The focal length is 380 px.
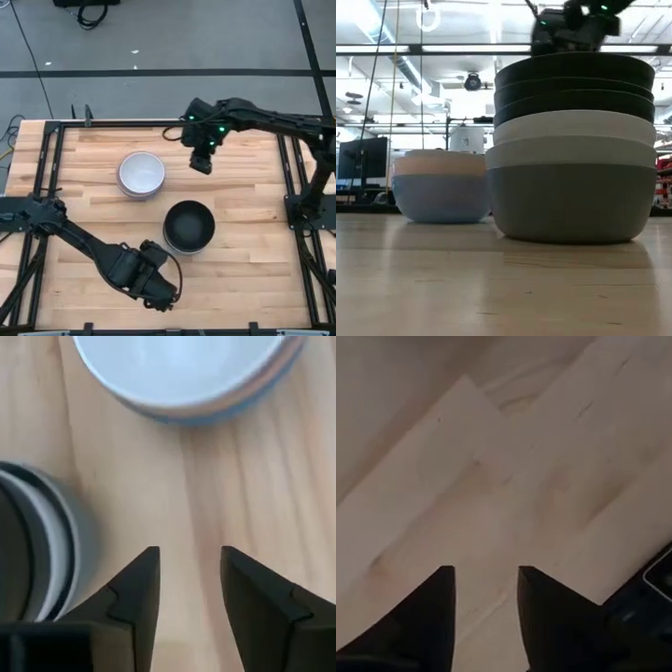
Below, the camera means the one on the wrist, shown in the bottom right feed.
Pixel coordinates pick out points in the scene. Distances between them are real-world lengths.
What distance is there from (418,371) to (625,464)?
0.159 meters

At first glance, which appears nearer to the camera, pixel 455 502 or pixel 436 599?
pixel 436 599

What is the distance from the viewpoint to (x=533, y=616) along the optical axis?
0.089 m

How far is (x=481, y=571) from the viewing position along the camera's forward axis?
282 millimetres

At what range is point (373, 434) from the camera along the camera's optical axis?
0.251 metres

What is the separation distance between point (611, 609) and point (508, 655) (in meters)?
0.088

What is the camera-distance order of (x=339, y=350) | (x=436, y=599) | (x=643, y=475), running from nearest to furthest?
1. (x=436, y=599)
2. (x=339, y=350)
3. (x=643, y=475)

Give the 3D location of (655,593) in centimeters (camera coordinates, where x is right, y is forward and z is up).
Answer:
(10.7, 28.3, -6.5)

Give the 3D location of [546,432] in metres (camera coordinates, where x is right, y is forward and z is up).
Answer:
(0.028, 0.272, 0.049)

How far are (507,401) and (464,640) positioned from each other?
182 mm

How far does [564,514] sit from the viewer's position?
0.936 ft

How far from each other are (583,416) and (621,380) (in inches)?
1.35

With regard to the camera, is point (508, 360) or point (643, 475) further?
point (643, 475)

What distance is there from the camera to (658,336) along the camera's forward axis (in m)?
0.274

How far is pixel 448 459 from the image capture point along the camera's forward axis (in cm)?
26.3

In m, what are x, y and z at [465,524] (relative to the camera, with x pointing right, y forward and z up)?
(-0.029, 0.274, -0.015)

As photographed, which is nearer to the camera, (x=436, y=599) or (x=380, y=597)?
(x=436, y=599)

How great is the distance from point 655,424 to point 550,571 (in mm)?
129

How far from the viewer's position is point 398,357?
0.246 meters

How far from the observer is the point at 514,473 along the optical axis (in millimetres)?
273

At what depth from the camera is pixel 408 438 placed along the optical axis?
0.840 ft

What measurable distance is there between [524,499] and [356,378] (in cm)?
14.2

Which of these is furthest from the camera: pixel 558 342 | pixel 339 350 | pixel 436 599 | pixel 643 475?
pixel 643 475
